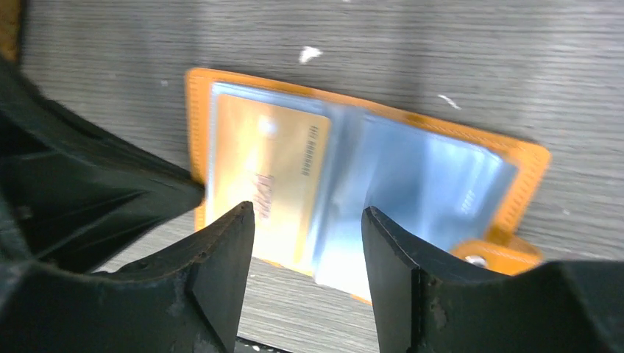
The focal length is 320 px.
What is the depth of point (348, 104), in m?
0.143
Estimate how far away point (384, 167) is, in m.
0.143
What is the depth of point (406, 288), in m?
0.081
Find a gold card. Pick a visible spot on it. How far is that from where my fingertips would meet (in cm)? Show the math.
Where the fingertips would meet: at (307, 213), depth ≈ 14.9 cm
Gold card: at (271, 136), depth ≈ 15.2 cm
Forward = object depth - fingertip depth = 15.2 - 14.9 = 0.3 cm
Right of the fingertips ≈ -1.7 cm
Down from the fingertips ≈ -3.7 cm
Total distance = √(forward² + right² + down²) = √(0.3² + (-1.7)² + (-3.7)²) = 4.1 cm
